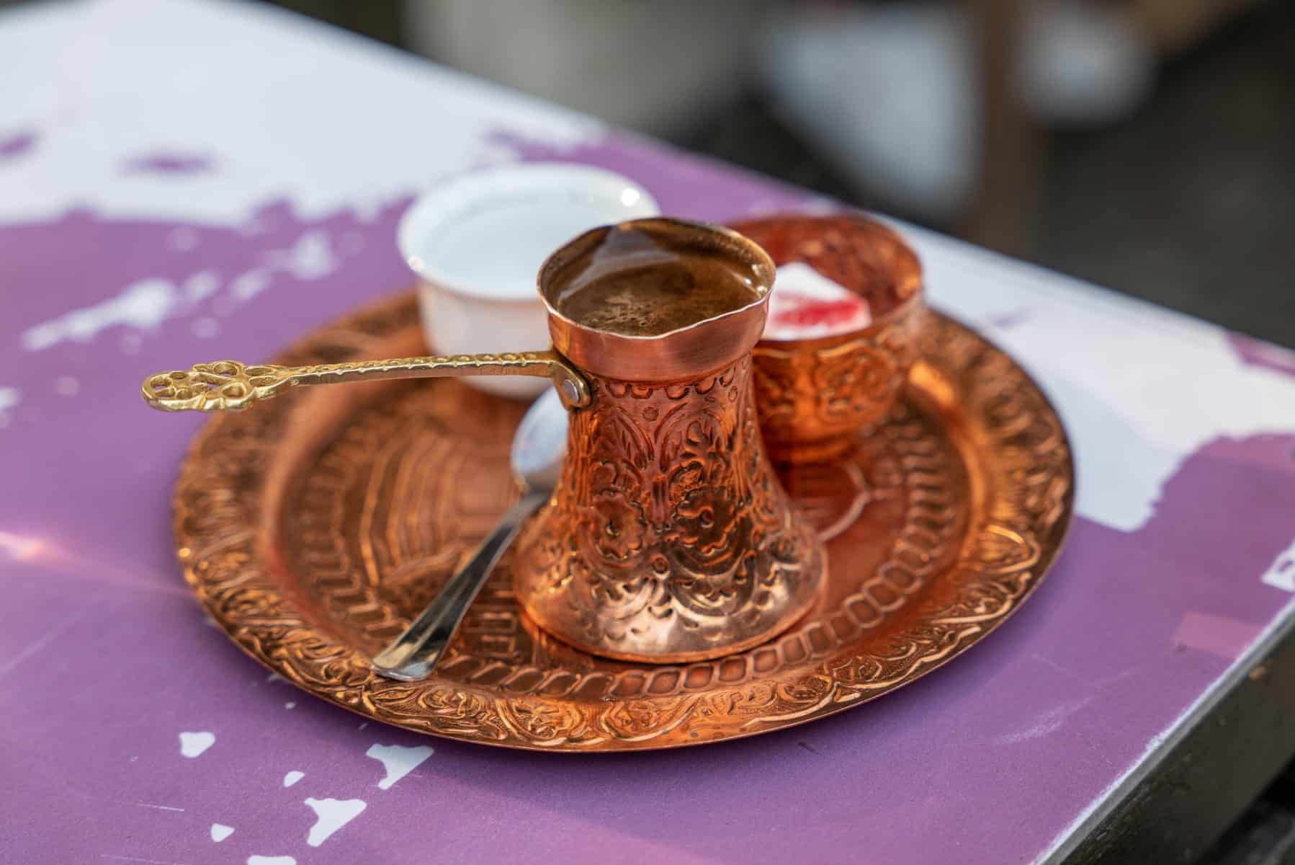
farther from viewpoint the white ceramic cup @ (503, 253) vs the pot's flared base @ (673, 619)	white ceramic cup
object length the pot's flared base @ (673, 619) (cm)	6.3
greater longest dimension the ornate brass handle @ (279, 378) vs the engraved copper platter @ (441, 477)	engraved copper platter
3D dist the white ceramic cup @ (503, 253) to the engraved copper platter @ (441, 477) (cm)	6.9
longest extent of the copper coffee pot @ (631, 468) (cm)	15.1
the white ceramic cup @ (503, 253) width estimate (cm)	6.3
